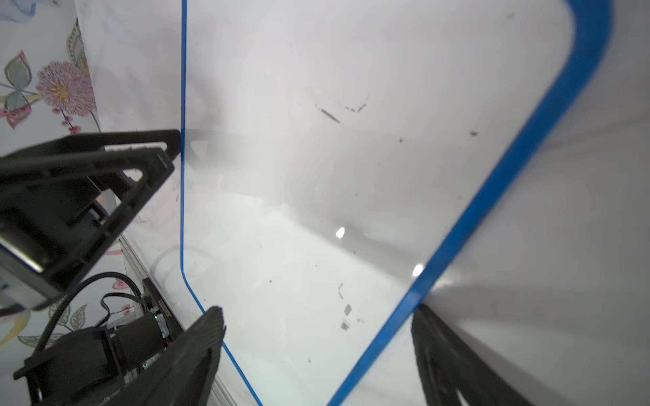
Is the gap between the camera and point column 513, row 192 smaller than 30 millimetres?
No
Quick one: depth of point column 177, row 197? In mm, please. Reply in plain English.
The camera sees point column 177, row 197 at a depth of 238 millimetres.
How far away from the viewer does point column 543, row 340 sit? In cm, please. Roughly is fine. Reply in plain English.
The range from the camera to point column 543, row 340 is 7 centimetres.
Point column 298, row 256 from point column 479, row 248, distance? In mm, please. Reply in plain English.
distance from point column 298, row 256 to point column 479, row 248 is roughly 91 millimetres
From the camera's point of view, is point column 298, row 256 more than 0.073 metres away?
Yes
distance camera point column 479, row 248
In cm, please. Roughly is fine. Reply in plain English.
Point column 479, row 248 sits 8 centimetres from the camera.
